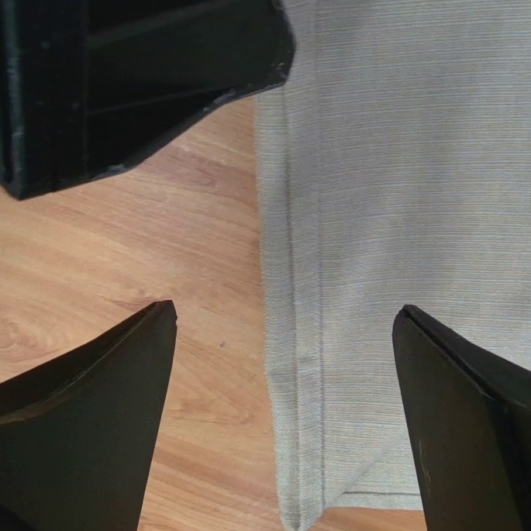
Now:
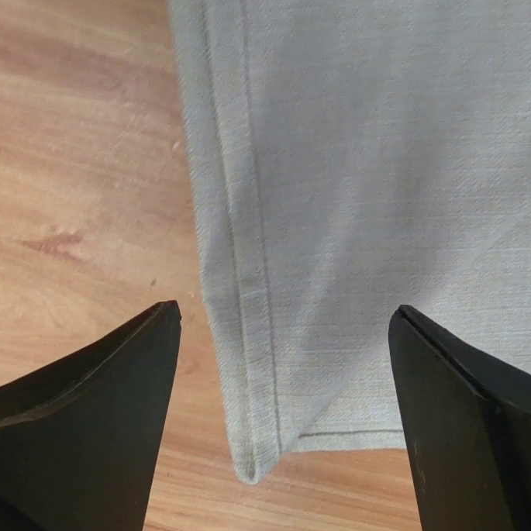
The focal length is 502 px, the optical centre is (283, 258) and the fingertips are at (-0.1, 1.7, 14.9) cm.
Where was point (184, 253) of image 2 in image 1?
[252, 322]
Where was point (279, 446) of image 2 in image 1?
[322, 503]
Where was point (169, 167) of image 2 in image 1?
[246, 251]
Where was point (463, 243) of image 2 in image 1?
[497, 341]
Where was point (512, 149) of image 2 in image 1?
out of view
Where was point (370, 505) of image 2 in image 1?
out of view
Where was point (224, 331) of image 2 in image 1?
[281, 400]
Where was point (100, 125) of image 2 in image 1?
[192, 213]
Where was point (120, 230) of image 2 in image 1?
[199, 298]
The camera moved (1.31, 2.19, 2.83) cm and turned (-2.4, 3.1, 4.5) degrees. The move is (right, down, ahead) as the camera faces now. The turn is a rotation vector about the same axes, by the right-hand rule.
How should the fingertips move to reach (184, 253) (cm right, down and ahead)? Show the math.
Match in image 1: (252, 322)
Lens distortion: small
With the camera's turn undone = (252, 322) rotated by (2.4, -3.1, -4.5) degrees = (229, 304)
Disparity in y = 304 - 253 = 51 px
Pixels from centre = 304 - 258 = 46 px
Depth = (focal length * move down - pixels from centre * move ahead) / disparity = (502 * 2.19 - 46 * 2.83) / 51 = (1099.38 - 130.18) / 51 = 969.2 / 51 = 19.0 cm
Right of the camera = (x - centre x) * depth / focal length = (184 - 283) * 19.0 / 502 = -3.7 cm
Down from the camera = (y - centre y) * depth / focal length = (253 - 258) * 19.0 / 502 = -0.2 cm
From the fingertips = (right, down, depth) - fingertips = (-3.7, -0.2, 19.0) - (-0.1, 1.7, 14.9) = (-3.6, -1.9, 4.1) cm
Between the fingers? no
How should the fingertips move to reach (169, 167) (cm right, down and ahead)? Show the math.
Match in image 1: (246, 251)
Lens distortion: small
With the camera's turn undone = (246, 251) rotated by (2.4, -3.1, -4.5) degrees = (217, 234)
Disparity in y = 234 - 167 = 67 px
Pixels from centre = 234 - 258 = -24 px
Depth = (focal length * move down - pixels from centre * move ahead) / disparity = (502 * 2.19 - (-24) * 2.83) / 67 = (1099.38 - (-67.92)) / 67 = 1167.3 / 67 = 17.4 cm
Right of the camera = (x - centre x) * depth / focal length = (169 - 283) * 17.4 / 502 = -4.0 cm
Down from the camera = (y - centre y) * depth / focal length = (167 - 258) * 17.4 / 502 = -3.2 cm
From the fingertips = (right, down, depth) - fingertips = (-4.0, -3.2, 17.4) - (-0.1, 1.7, 14.9) = (-3.9, -4.9, 2.5) cm
Between the fingers? no
